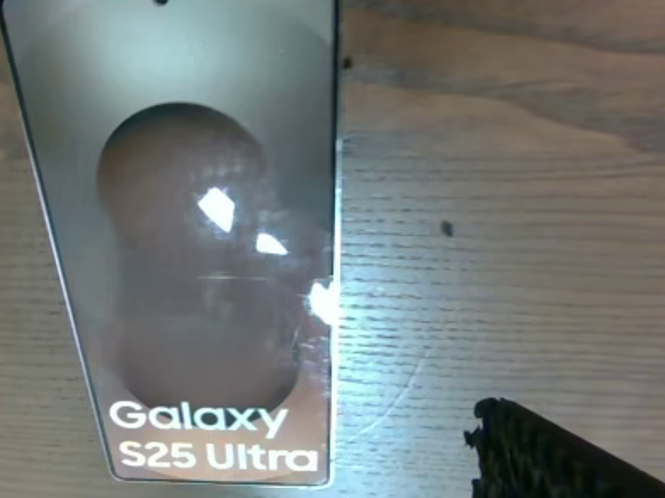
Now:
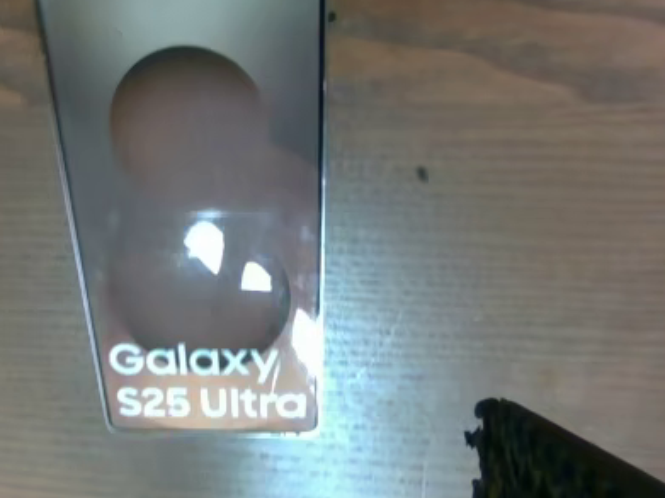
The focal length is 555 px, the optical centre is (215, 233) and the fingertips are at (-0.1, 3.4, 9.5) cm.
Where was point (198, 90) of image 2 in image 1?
[194, 151]
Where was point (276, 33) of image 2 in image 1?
[281, 89]
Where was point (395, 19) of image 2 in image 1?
[421, 64]
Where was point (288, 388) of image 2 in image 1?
[298, 444]
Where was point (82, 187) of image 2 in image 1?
[71, 250]
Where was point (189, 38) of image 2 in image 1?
[184, 94]
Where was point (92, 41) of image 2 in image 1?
[73, 95]
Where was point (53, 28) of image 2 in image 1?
[28, 80]
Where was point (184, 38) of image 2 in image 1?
[178, 94]
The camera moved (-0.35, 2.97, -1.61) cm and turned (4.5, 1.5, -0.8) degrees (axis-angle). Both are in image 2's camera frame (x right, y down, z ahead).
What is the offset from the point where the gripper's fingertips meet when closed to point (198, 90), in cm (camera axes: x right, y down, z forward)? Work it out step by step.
Same point in image 1: (194, 151)
Lens distortion: small
Without the rotation = (194, 151) rotated by (-4.5, -1.5, 0.8) degrees = (181, 195)
Shift in y = 195 - 90 = 105 px
Pixels from centre = 195 - 233 = -38 px
Depth = (focal length * move down - pixels from centre * move ahead) / shift = (555 * 2.97 - (-38) * (-1.61)) / 105 = (1648.35 - 61.18) / 105 = 1587.17 / 105 = 15.1 cm
Right of the camera = (x - centre x) * depth / focal length = (198 - 215) * 15.1 / 555 = -0.5 cm
Down from the camera = (y - centre y) * depth / focal length = (90 - 233) * 15.1 / 555 = -3.9 cm
Offset = (right, down, depth) - fingertips = (-0.5, -3.9, 15.1) - (-0.1, 3.4, 9.5) = (-0.4, -7.3, 5.6) cm
If I closed now, would that point be between the fingertips? no
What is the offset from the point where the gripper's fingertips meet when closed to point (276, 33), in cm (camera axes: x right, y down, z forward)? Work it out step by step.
Same point in image 1: (281, 89)
Lens distortion: small
Without the rotation = (281, 89) rotated by (-4.5, -1.5, 0.8) degrees = (267, 136)
Shift in y = 136 - 33 = 103 px
Pixels from centre = 136 - 233 = -97 px
Depth = (focal length * move down - pixels from centre * move ahead) / shift = (555 * 2.97 - (-97) * (-1.61)) / 103 = (1648.35 - 156.17) / 103 = 1492.18 / 103 = 14.5 cm
Right of the camera = (x - centre x) * depth / focal length = (276 - 215) * 14.5 / 555 = 1.6 cm
Down from the camera = (y - centre y) * depth / focal length = (33 - 233) * 14.5 / 555 = -5.2 cm
Offset = (right, down, depth) - fingertips = (1.6, -5.2, 14.5) - (-0.1, 3.4, 9.5) = (1.7, -8.6, 5.0) cm
If I closed now, would that point be between the fingertips? no
